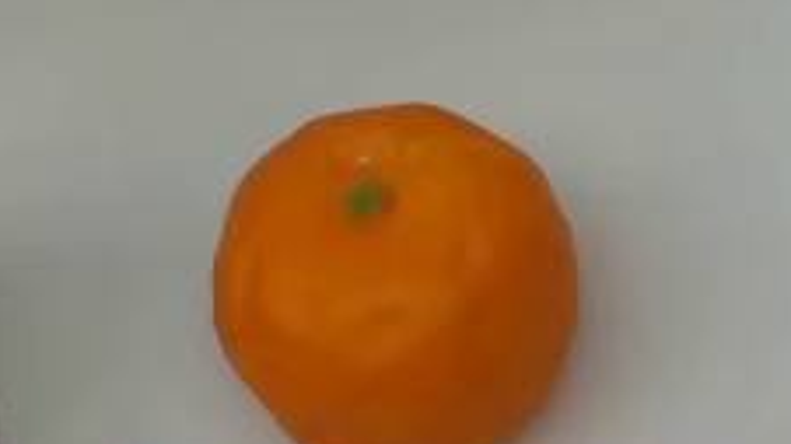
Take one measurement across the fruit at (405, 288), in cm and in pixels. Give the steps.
Actual size ≈ 7.0 cm
Edge pixels: (215, 288), (575, 288)
Size in the image = 575 − 215 = 360 px
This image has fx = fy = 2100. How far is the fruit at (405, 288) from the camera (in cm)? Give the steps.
Depth = focal length × actual size ÷ size in the image = 2100 × 7.0 ÷ 360 = 40.8 cm
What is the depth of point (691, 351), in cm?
43.3
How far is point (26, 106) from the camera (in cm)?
50.4
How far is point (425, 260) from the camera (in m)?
0.393
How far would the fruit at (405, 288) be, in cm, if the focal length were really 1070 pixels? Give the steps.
Depth = focal length × actual size ÷ size in the image = 1070 × 7.0 ÷ 360 = 20.8 cm
